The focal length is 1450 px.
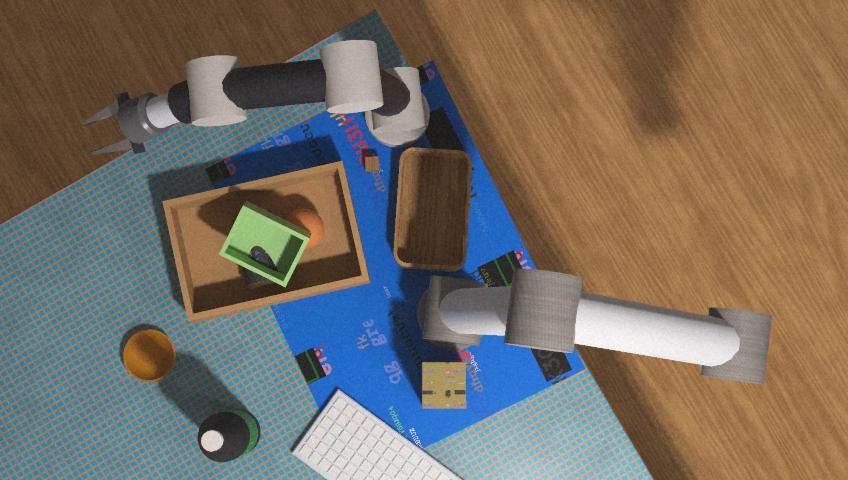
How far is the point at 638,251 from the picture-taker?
3.340 m

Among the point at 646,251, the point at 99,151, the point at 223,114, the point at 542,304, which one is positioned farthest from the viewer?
the point at 646,251

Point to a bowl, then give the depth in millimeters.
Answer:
(149, 355), 2414 millimeters

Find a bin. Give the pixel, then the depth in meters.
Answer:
(266,236), 2.362 meters

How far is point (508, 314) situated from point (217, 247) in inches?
27.87

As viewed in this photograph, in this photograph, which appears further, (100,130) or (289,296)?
(100,130)

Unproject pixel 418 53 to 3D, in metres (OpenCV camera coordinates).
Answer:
(-0.013, -0.434, 3.381)

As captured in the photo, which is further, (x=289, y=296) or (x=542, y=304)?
(x=289, y=296)

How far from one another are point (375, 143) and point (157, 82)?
42.85 inches

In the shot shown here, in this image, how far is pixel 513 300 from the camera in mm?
1883

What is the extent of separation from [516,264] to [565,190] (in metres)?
0.950

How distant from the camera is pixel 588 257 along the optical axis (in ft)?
10.954

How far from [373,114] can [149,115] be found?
0.348m

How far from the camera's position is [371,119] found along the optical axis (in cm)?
241.8

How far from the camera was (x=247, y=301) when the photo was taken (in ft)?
7.712

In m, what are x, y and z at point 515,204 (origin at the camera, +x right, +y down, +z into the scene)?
(0.211, -0.082, 3.350)

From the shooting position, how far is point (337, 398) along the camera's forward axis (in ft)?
7.866

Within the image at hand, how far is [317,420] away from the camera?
7.855 ft

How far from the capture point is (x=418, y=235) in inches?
95.78
